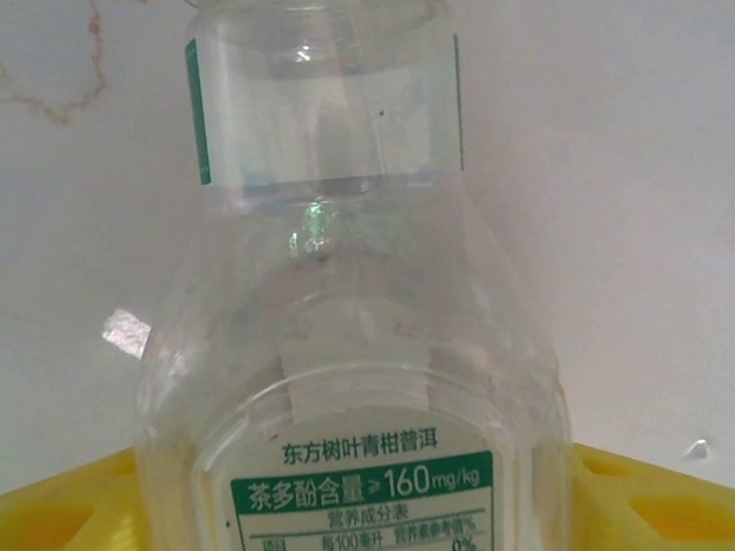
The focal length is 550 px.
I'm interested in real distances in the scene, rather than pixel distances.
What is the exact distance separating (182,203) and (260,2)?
0.042 m

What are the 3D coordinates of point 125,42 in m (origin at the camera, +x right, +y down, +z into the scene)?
(-0.047, -0.046, 0.104)

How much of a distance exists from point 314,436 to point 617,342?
0.084 m

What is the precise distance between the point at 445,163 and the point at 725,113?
61mm

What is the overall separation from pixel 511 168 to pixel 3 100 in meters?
0.103

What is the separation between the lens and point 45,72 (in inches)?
4.11

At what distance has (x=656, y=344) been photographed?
123mm

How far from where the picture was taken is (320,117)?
4.21 inches

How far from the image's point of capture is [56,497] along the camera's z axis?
0.237 feet

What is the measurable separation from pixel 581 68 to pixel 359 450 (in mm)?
90

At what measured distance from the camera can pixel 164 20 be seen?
4.10 inches

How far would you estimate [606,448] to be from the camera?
12.7cm

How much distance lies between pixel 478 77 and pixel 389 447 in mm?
78

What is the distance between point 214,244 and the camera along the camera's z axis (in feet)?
0.368

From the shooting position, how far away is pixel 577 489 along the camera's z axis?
0.077 m

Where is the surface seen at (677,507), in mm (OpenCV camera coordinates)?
(41, 30, 72)

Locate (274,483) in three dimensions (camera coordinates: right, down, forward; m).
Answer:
(-0.011, 0.025, 0.066)

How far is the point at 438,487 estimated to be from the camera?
6.7 centimetres
